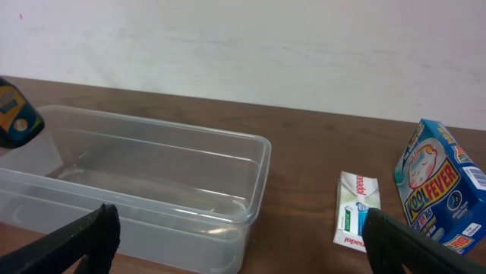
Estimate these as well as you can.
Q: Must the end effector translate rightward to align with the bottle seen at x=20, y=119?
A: no
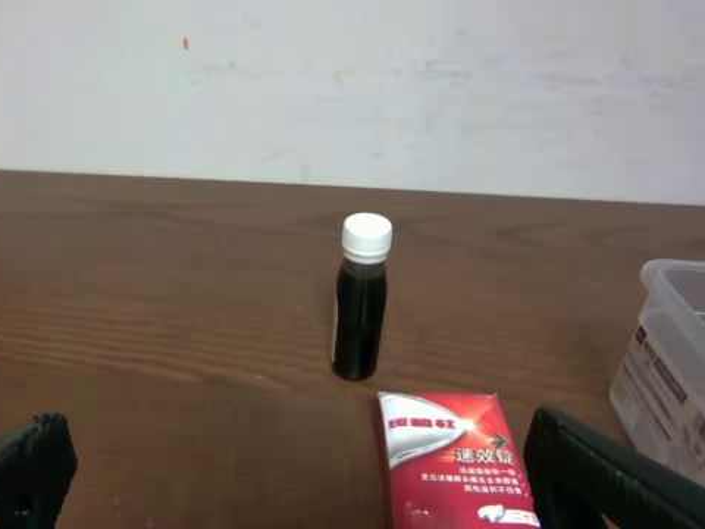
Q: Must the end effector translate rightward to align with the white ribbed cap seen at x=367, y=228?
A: yes
